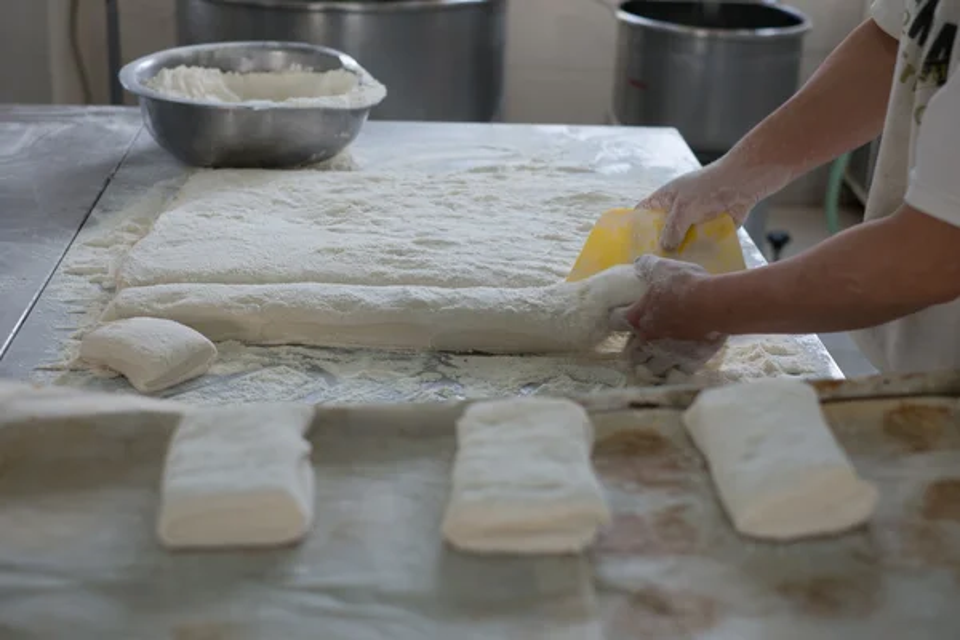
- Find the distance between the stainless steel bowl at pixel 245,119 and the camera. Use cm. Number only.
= 207.7
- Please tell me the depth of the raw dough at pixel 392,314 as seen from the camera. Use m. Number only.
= 1.701
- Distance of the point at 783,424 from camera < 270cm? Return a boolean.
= true
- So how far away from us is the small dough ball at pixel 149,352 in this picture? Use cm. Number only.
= 161.7
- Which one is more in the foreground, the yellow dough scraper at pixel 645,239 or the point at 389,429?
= point at 389,429
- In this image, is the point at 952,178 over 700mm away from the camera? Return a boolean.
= true
